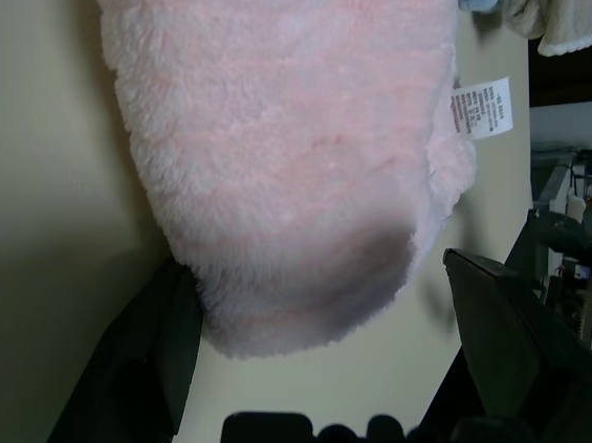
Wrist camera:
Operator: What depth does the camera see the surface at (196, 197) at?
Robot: Approximately 9.9 centimetres.
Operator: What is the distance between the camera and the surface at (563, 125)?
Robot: Approximately 168.7 centimetres.
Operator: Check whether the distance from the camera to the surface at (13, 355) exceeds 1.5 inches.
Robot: Yes.
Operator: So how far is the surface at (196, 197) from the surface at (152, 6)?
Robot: Approximately 4.2 centimetres.
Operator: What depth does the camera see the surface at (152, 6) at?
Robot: Approximately 8.6 centimetres.
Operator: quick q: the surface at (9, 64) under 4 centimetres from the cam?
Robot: No.
